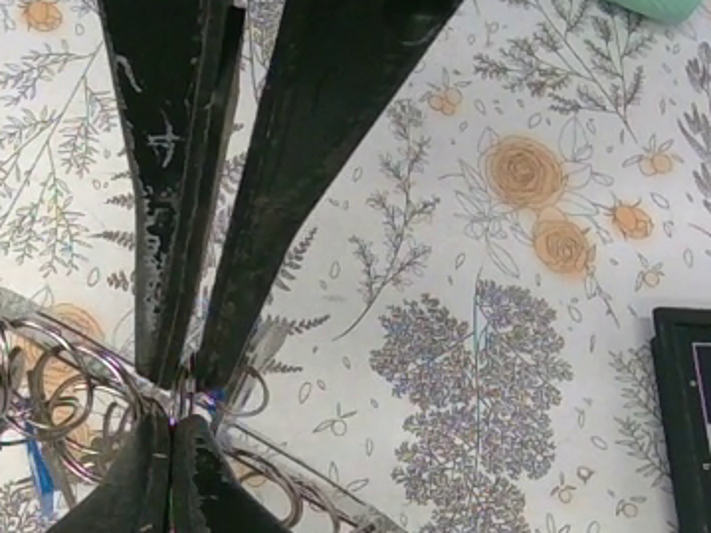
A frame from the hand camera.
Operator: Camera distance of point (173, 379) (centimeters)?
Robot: approx. 14.6 cm
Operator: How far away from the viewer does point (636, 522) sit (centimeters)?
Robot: approx. 38.7 cm
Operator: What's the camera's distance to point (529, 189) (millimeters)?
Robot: approx. 440 mm
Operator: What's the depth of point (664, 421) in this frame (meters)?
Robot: approx. 0.399 m
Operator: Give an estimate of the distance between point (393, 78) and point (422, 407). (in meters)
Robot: approx. 0.286 m
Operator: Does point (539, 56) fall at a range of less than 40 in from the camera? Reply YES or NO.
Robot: YES
